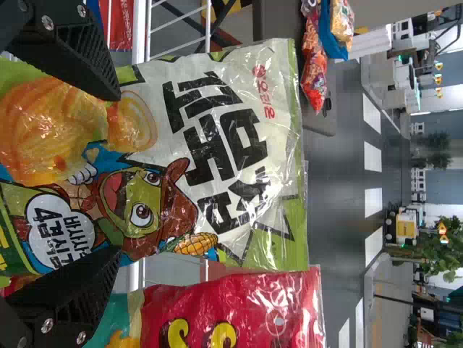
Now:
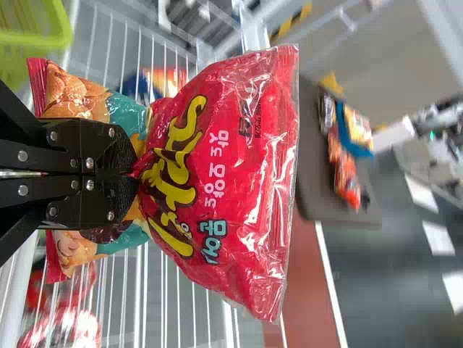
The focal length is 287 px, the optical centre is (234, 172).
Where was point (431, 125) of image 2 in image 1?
[403, 45]
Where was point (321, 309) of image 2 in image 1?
hidden
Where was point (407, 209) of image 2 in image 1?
[356, 127]
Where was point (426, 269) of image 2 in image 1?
[355, 182]
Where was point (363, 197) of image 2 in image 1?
[326, 101]
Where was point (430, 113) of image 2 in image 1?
[406, 34]
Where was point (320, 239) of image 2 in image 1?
hidden
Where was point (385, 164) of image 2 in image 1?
[348, 78]
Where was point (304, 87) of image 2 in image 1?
out of view
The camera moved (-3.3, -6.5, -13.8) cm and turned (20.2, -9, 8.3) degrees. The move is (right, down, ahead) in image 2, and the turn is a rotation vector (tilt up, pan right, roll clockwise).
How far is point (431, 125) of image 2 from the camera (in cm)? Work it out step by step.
Same point in image 1: (403, 45)
Lens distortion: small
Without the rotation = (403, 45) rotated by (-20.2, 9, -8.3) degrees = (434, 121)
Disparity in y = 121 − 125 = -4 px, too small to triangulate
Depth by eye ≈ 707.1 cm
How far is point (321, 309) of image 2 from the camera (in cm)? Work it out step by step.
Same point in image 1: hidden, so can't triangulate
Depth by eye ≈ 214.3 cm
